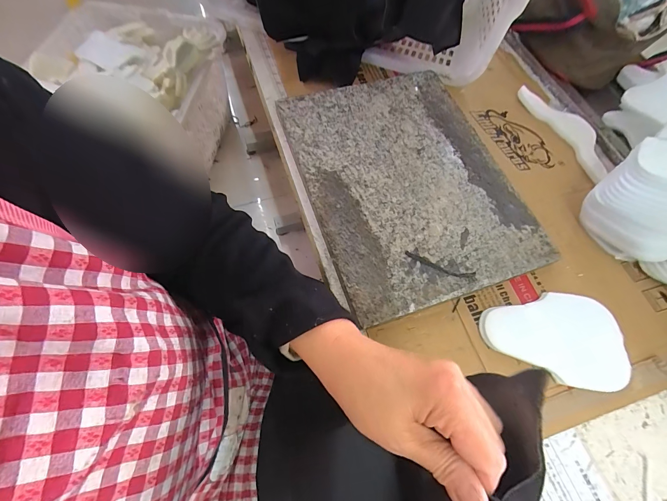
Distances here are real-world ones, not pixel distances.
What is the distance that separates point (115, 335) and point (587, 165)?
2.164 ft

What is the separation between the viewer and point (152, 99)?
1.059m

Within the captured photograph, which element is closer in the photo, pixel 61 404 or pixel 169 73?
pixel 61 404

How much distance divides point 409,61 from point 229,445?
2.326ft

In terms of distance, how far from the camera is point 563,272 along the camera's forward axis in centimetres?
44.3

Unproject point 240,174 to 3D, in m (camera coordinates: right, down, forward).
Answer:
(-0.429, -0.350, 1.434)

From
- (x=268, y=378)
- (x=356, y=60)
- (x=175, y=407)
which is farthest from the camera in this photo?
(x=356, y=60)

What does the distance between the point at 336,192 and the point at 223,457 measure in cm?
35.4

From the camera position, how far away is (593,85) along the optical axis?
2.113ft

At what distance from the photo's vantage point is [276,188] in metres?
1.353

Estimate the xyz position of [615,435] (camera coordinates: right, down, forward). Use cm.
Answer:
(32.7, 21.5, 36.2)

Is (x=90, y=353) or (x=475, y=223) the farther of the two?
(x=475, y=223)

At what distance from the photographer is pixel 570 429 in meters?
0.361

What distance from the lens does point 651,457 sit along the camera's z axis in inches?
13.94

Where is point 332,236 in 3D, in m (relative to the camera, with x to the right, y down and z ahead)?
(-0.001, -0.019, 0.419)

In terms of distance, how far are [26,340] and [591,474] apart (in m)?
0.514

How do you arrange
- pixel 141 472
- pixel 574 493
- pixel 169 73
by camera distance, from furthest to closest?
pixel 169 73, pixel 574 493, pixel 141 472

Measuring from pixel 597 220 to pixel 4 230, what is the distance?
0.613m

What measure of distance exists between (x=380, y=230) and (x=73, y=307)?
0.342 meters

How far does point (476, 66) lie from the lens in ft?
1.881

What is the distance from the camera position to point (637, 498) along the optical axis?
1.108 feet

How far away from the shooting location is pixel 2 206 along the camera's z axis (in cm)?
14.5
